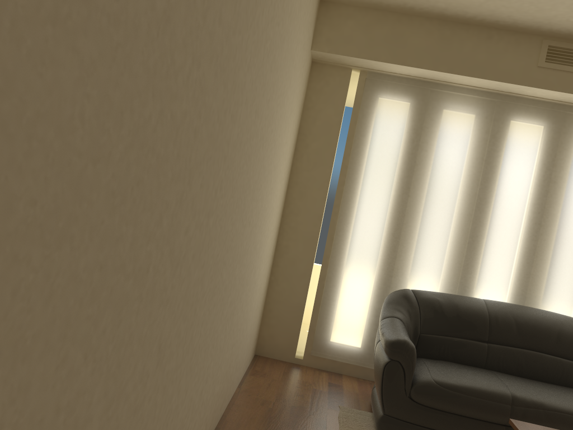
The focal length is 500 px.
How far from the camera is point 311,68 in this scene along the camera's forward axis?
4.28 m

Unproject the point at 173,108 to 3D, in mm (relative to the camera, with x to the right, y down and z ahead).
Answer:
(-274, -258, 1201)

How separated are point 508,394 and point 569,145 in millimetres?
2141

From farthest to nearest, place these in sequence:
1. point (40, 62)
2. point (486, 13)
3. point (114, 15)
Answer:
1. point (486, 13)
2. point (114, 15)
3. point (40, 62)

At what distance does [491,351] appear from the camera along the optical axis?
3715 mm

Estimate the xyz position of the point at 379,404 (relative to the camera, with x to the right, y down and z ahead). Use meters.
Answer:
(0.64, 1.30, 3.41)

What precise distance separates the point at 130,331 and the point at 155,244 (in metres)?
0.22

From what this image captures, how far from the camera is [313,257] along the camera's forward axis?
4.30 metres

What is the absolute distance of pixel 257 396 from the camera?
11.4 ft

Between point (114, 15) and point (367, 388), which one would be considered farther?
point (367, 388)

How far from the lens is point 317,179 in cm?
429

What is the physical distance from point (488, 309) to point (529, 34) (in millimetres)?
2134

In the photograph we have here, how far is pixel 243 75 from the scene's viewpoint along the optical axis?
6.10ft

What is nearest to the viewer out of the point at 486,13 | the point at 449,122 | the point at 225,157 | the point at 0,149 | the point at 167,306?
the point at 0,149

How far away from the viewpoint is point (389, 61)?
3921 mm

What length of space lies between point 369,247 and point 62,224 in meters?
3.60

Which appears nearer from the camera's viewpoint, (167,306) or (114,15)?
(114,15)

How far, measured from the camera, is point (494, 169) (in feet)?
13.5

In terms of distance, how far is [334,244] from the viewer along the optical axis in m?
4.27

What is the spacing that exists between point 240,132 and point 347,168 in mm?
2372

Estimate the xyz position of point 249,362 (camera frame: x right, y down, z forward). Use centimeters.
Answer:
(-30, 121, 407)

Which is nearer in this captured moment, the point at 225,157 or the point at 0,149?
the point at 0,149

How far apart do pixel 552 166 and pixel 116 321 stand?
3.98 meters
